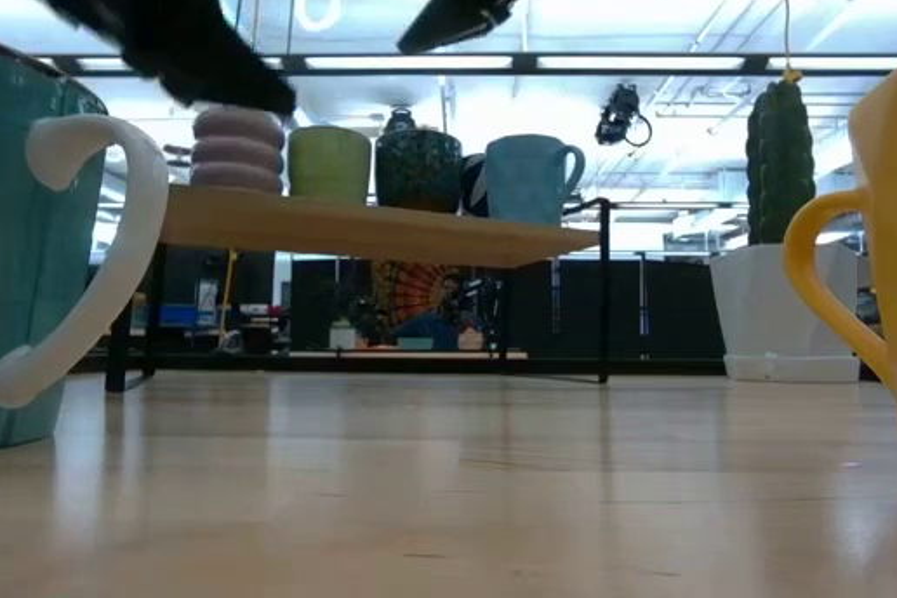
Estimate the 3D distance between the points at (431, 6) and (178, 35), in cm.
22.3
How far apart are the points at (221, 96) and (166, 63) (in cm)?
5.9
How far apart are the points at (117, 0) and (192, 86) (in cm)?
11.6
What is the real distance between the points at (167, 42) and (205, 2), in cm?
3.4
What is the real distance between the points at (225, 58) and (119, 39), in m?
0.06
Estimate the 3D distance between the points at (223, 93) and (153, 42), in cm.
7.5
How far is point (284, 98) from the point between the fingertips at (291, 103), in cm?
2.0
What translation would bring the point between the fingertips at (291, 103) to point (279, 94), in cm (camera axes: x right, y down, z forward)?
-0.1, 0.1, -2.1
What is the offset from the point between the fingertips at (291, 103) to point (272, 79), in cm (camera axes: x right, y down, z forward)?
-0.4, -0.7, -2.5
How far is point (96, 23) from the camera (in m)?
0.33
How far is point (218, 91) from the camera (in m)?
0.38
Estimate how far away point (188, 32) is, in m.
0.33
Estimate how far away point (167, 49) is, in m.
0.32
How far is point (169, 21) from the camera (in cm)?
30.7
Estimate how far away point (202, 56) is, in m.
0.33
